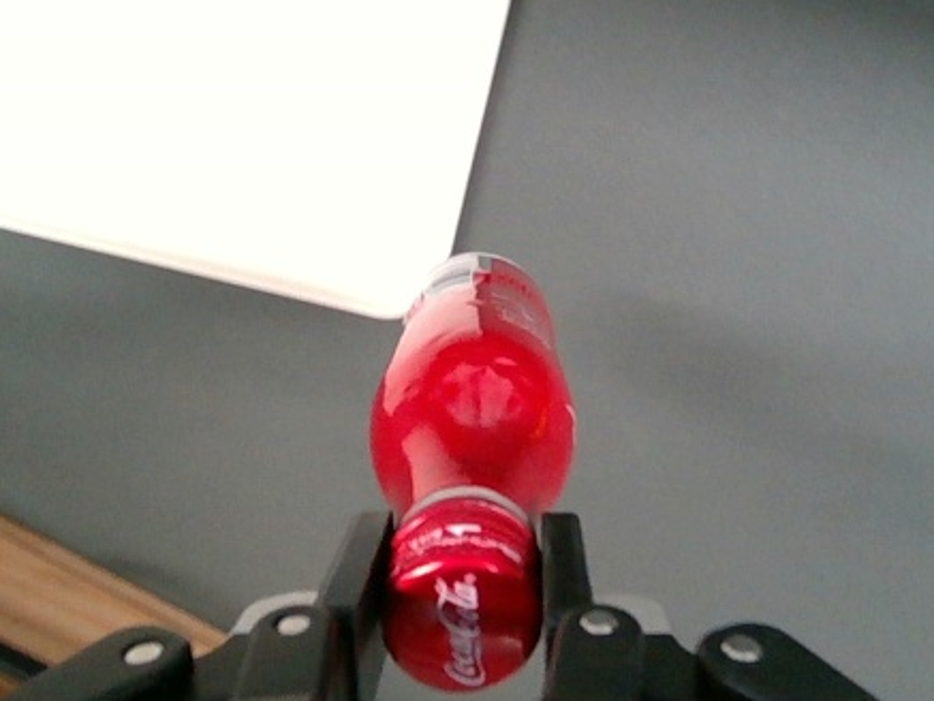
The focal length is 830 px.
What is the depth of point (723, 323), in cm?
49.9
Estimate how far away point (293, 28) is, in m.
0.456
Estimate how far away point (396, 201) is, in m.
0.477
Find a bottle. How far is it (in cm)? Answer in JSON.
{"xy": [471, 419], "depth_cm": 17.1}
